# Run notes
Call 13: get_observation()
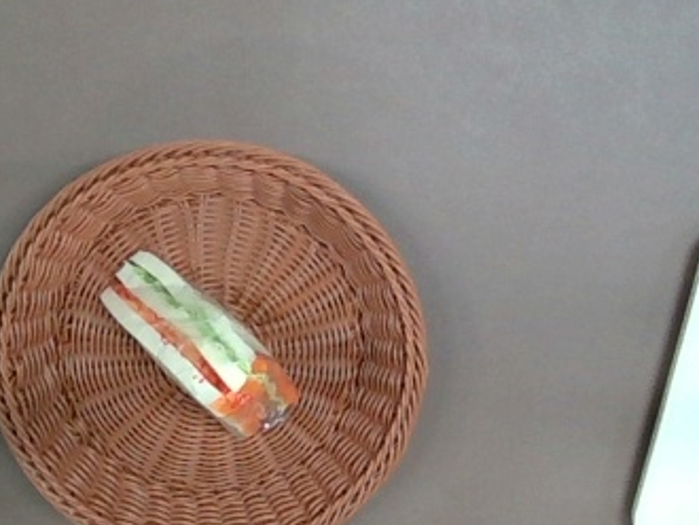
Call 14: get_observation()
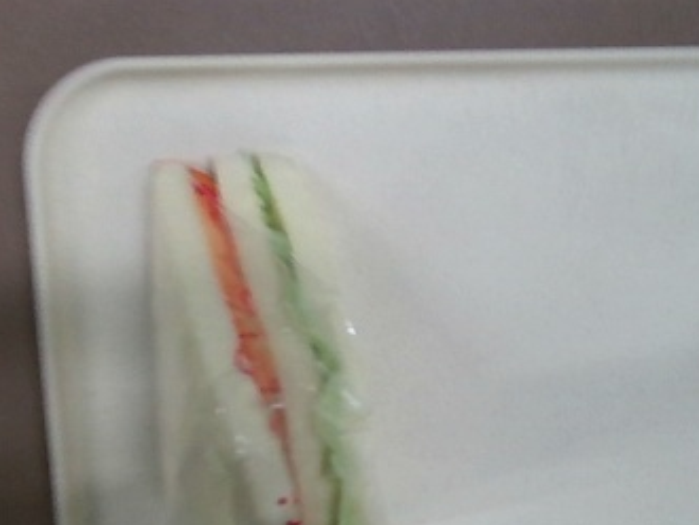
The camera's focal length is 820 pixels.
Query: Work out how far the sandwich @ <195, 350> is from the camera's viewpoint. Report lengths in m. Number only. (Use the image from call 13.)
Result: 0.484
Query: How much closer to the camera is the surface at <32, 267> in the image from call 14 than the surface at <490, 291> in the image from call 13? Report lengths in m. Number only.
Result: 0.342
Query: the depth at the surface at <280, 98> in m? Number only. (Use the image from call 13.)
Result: 0.571
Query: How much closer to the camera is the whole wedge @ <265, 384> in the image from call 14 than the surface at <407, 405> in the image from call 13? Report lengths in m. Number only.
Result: 0.310
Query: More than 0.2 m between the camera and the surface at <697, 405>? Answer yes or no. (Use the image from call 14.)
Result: Yes
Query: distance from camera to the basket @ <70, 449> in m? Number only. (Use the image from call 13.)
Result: 0.558
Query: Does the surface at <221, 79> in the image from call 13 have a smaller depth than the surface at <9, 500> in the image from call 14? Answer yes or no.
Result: No
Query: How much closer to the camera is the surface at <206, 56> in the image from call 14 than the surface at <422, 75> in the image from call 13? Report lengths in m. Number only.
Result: 0.309
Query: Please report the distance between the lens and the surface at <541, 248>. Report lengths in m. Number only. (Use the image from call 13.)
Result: 0.614
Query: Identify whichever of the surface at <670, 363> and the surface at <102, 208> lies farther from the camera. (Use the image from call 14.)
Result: surface at <670, 363>
